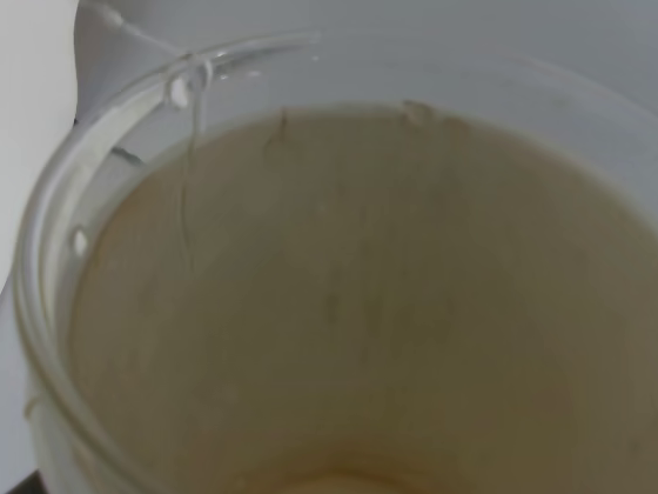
Prompt: For this image, determine the depth of the spot at x=52, y=62.
Response: 25.7 centimetres.

Prompt: How far back from the lens is the spot at x=105, y=45?
Response: 27.4 centimetres.

Prompt: For this image, determine the depth of the spot at x=98, y=45.
Response: Roughly 27.0 centimetres from the viewpoint.

Prompt: Find the depth of the spot at x=108, y=29.
Response: I'd estimate 27.0 centimetres.

Prompt: For this image, determine the depth of the spot at x=119, y=38.
Response: The depth is 27.7 centimetres.

Prompt: The spot at x=119, y=38 to the spot at x=105, y=45, how far?
Response: Estimated: 0.7 centimetres.

Prompt: Guess how far the spot at x=46, y=25 is from the lens.
Response: It's roughly 24.6 centimetres from the lens.

Prompt: More than 55 centimetres between the camera and the spot at x=1, y=44? Write 1 for yes and 0 for no.
Response: 0

